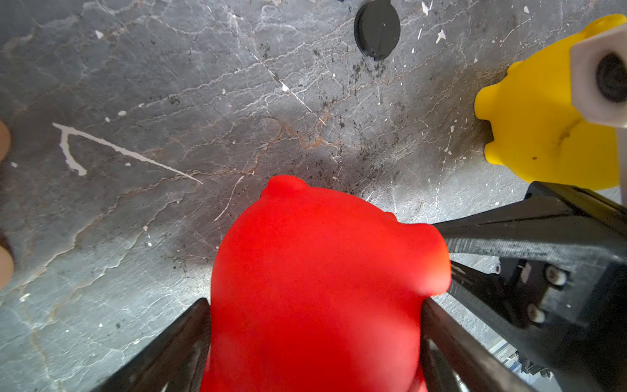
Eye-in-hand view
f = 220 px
**Question:** Estimate depth: the surface at (412, 334).
a: 7 centimetres
b: 5 centimetres
**Answer:** a

**Question:** For this image, is the surface at (194, 291) less than 40 centimetres away from the camera?
a: No
b: Yes
**Answer:** b

**Question:** Work out how far the surface at (233, 296) is from the surface at (247, 31).
a: 13 centimetres
b: 21 centimetres
**Answer:** a

